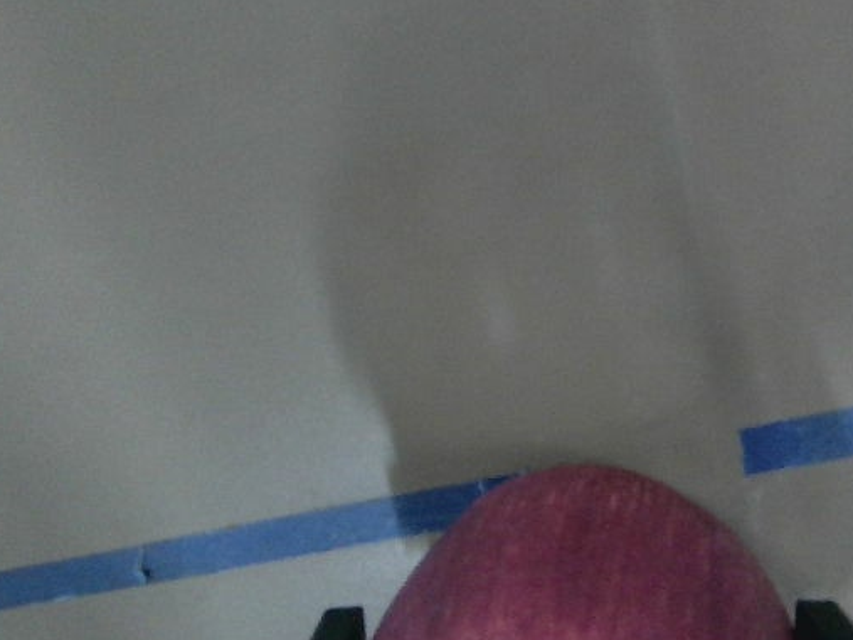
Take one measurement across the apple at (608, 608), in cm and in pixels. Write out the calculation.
True size ≈ 6.9 cm
Opposite edges: (391, 608), (783, 608)
Apparent size = 783 − 391 = 392 px
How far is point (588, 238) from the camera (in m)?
0.138
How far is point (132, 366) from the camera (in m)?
0.157
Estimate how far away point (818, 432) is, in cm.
14.5
